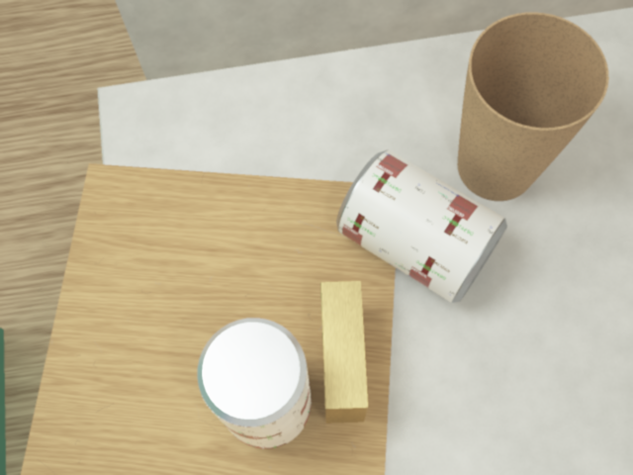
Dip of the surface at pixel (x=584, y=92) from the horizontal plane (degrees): 85 degrees
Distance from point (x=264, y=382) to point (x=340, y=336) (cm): 8.4 cm
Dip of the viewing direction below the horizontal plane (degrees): 68 degrees
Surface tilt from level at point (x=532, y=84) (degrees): 84 degrees
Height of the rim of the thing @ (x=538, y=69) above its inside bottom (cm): 13.8 cm
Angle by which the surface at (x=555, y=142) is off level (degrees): 85 degrees
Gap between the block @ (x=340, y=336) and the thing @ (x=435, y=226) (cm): 3.4 cm
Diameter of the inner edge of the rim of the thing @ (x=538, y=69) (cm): 9.0 cm
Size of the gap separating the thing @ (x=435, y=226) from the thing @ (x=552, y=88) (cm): 2.4 cm
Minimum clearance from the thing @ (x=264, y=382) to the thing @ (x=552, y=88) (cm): 19.4 cm
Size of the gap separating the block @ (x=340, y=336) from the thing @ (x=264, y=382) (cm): 1.0 cm
